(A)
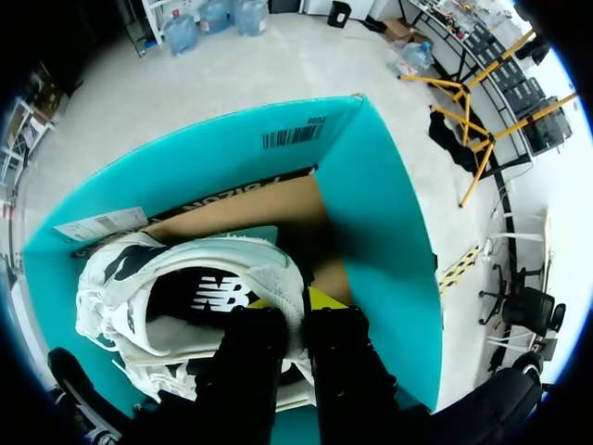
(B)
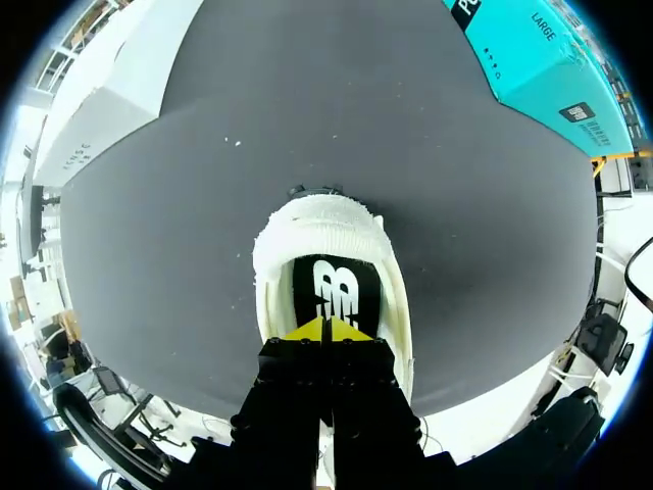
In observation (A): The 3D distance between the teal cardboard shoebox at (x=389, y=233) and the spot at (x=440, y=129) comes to 191.1cm.
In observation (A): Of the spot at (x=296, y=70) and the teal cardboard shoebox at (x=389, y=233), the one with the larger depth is the spot at (x=296, y=70).
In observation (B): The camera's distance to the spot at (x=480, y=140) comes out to 16.7cm.
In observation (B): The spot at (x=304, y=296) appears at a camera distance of 12.1cm.
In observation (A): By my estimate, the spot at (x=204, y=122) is 8.4cm from the camera.
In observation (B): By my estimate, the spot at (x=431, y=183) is 17.2cm from the camera.
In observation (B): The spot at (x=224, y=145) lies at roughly 16.9cm from the camera.
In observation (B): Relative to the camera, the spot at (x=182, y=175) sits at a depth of 17.1cm.
